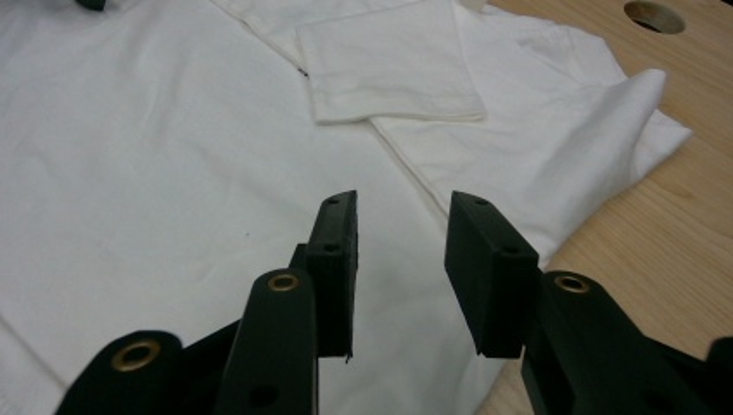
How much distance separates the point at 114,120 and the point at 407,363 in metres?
0.20

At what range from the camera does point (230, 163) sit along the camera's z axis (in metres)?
0.19

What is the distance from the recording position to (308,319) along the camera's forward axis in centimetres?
6.1

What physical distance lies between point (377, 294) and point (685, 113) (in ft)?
0.81

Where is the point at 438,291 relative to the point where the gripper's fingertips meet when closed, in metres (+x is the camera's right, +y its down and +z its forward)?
(0.023, 0.030, 0.052)

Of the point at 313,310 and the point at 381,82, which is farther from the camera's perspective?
the point at 381,82

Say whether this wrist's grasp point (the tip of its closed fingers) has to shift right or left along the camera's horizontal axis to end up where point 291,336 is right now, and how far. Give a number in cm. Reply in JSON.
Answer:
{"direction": "left", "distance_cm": 2.0}

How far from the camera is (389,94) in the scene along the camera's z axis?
225 mm

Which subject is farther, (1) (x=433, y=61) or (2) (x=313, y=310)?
(1) (x=433, y=61)

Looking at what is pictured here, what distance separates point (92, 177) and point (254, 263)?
0.316 feet

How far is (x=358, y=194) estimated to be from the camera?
0.19 m

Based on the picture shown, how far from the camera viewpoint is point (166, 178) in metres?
0.19

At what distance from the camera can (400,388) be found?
0.463ft

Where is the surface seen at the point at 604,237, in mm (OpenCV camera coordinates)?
(121, 16, 189)

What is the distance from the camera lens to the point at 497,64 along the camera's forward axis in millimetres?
247

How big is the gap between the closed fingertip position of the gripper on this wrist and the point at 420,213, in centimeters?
7.7

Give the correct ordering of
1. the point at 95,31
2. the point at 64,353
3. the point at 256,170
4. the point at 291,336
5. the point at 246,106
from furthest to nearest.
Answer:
1. the point at 95,31
2. the point at 246,106
3. the point at 256,170
4. the point at 64,353
5. the point at 291,336

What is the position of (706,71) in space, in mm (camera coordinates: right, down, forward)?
(254, -101, 279)

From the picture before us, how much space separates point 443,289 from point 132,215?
147 millimetres

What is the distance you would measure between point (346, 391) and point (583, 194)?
0.14 metres

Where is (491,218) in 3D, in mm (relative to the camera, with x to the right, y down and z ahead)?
(29, 3, 86)

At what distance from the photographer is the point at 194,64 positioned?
0.767 ft

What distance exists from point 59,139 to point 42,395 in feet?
0.42

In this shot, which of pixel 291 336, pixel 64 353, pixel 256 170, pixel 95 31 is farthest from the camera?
pixel 95 31

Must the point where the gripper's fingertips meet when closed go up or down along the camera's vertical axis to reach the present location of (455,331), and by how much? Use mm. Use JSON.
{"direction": "down", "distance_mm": 45}

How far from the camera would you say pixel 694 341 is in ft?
0.54

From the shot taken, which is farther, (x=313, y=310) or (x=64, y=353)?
(x=64, y=353)
